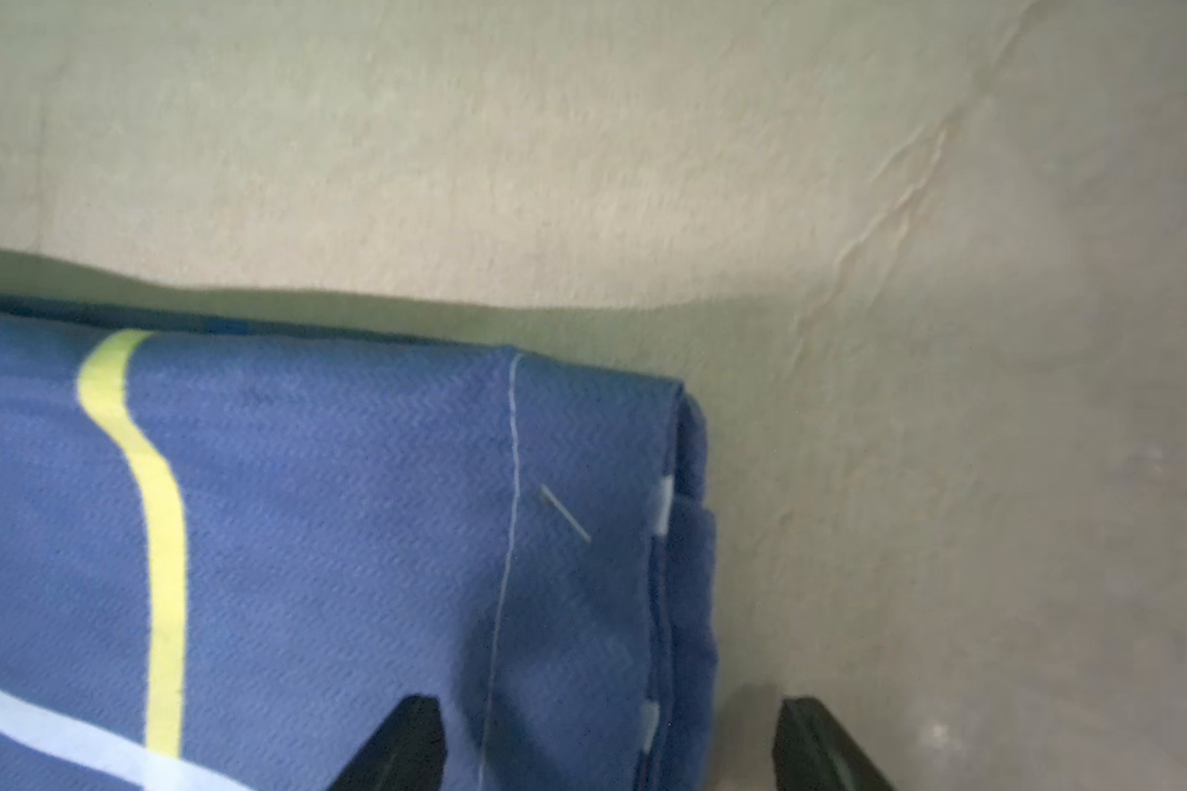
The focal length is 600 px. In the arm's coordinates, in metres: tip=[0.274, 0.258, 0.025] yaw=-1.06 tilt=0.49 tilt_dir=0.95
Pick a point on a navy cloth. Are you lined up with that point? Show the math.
Navy cloth: pixel (359, 457)
Spot straight below the gripper: (612, 738)
Error right in the picture: about -0.042 m
Error up in the picture: about 0.040 m
Picture right, in the arm's axes = (cos(yaw), sin(yaw)) = (cos(-1.06), sin(-1.06)) = (0.489, -0.872)
Picture up, in the arm's axes = (-sin(yaw), cos(yaw)) = (0.872, 0.489)
Move = error right * picture right + error up * picture up = -0.042 * (0.489, -0.872) + 0.040 * (0.872, 0.489) = (0.014, 0.056) m
New position = tip + move = (0.274, 0.258) + (0.014, 0.056) = (0.288, 0.314) m
Length of the move = sqrt(0.014^2 + 0.056^2) = 0.058 m
Lined up (within 0.02 m)? 0.058 >= 0.02, so no
